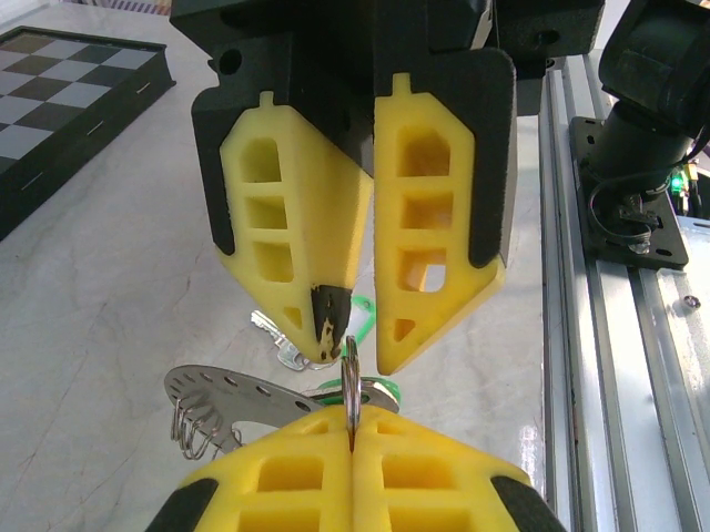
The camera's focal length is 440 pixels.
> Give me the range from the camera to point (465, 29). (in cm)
7.6 cm
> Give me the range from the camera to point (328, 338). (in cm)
11.1 cm
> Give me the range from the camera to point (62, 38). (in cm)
47.2 cm
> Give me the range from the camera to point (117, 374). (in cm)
25.1 cm
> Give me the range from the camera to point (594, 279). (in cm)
31.0 cm
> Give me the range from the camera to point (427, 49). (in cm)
7.9 cm
